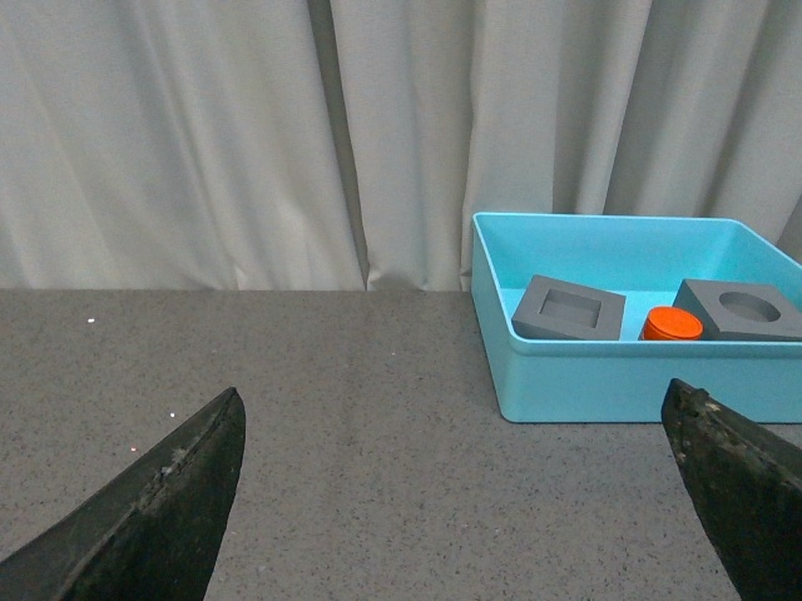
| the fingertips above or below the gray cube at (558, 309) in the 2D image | below |
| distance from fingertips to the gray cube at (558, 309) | 39.3 centimetres |
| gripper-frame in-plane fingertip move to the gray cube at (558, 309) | right 13.9 centimetres, down 17.0 centimetres |
